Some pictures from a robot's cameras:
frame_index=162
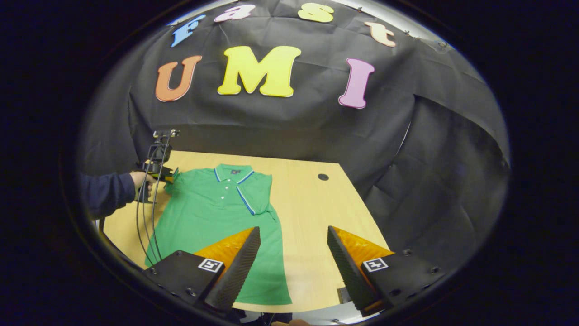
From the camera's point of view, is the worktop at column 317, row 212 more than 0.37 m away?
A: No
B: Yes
B
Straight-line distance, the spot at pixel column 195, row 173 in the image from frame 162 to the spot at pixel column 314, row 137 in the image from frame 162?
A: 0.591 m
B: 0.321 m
A
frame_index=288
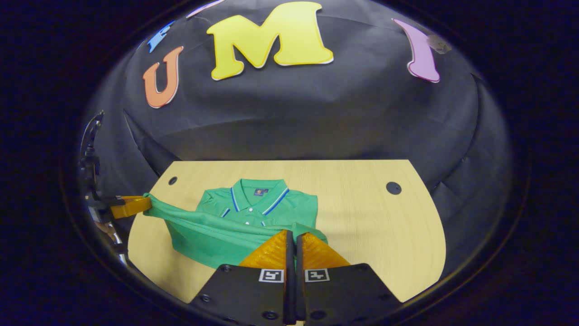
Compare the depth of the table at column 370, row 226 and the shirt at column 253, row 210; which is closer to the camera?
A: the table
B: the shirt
A
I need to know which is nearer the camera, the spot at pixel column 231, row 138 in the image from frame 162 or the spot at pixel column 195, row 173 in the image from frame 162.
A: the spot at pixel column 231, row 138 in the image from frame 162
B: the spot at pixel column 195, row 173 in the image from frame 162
B
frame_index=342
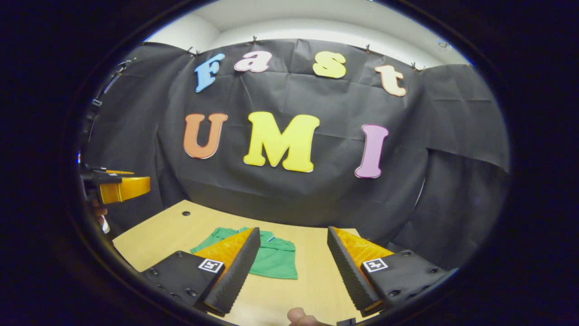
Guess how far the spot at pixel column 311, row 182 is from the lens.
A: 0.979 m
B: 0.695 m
B
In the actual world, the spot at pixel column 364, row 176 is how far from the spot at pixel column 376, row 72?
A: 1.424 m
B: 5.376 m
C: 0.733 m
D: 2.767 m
C
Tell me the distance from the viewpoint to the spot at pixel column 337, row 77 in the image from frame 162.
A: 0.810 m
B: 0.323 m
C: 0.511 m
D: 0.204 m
C
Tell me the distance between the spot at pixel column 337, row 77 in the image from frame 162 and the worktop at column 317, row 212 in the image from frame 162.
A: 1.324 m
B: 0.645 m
B
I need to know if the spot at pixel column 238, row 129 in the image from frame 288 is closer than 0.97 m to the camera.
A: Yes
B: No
A
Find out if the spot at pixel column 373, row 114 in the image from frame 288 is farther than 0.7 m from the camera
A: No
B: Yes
A
